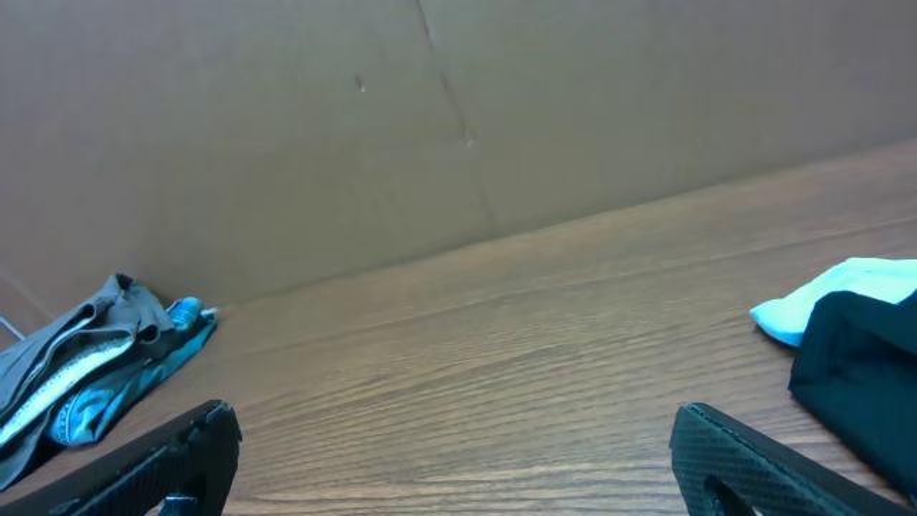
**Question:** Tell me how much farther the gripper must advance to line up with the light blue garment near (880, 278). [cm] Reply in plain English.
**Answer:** The axial distance from the jaws to the light blue garment near (880, 278) is 23.4 centimeters.

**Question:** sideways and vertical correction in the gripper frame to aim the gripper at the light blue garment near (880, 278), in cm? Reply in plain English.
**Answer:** Aligning the claw with the light blue garment near (880, 278) in the gripper's own frame takes 31.4 centimeters right and 8.6 centimeters down.

